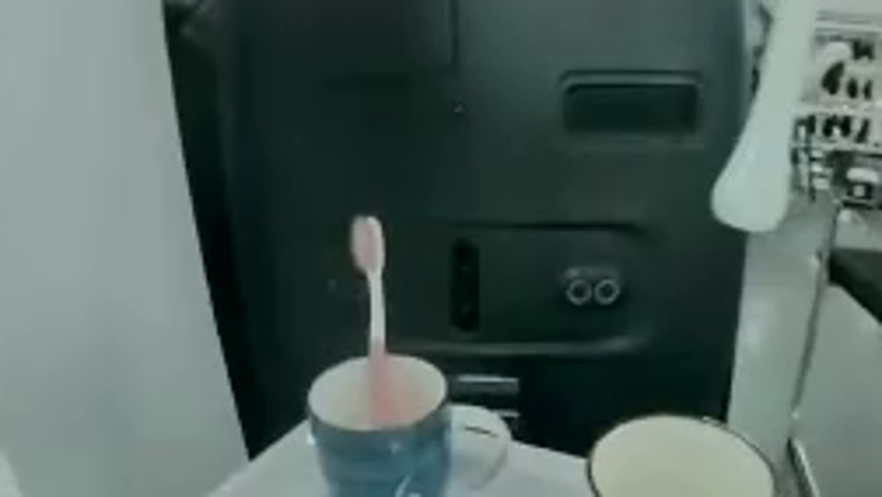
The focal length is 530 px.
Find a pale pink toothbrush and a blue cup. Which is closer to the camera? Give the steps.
Pale pink toothbrush: pixel (365, 225), depth: about 31.0 cm
Blue cup: pixel (390, 477), depth: about 25.7 cm
Compare the depths: 25.7 < 31.0
Closer to the camera: blue cup
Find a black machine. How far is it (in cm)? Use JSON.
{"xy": [467, 22], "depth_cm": 39.9}
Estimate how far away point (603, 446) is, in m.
0.22
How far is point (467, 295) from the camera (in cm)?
48.8
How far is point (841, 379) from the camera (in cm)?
122.6
